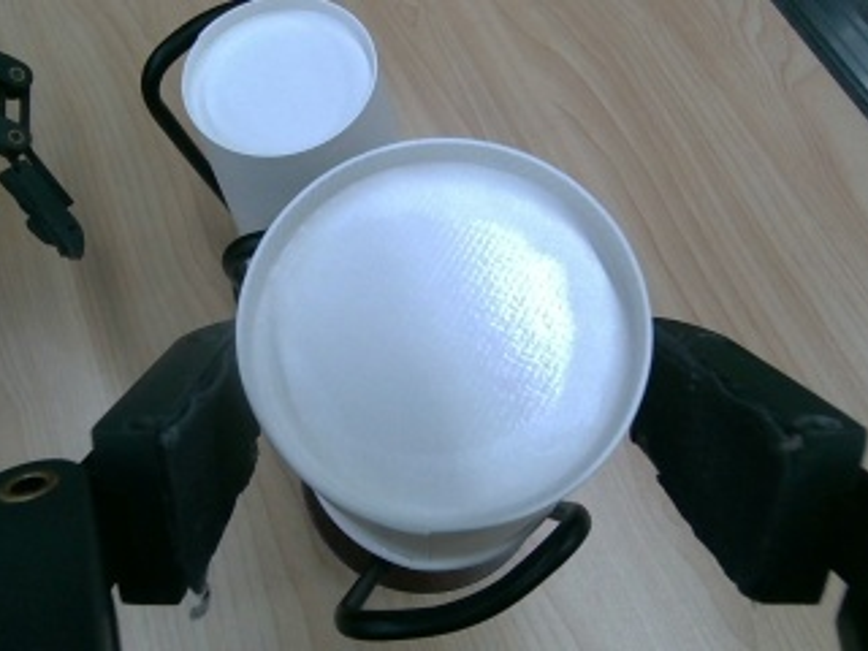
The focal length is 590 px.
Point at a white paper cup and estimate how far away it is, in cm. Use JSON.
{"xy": [286, 93], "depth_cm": 16.1}
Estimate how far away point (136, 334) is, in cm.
29.9
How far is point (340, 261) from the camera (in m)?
0.09
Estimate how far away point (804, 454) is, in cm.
6.5
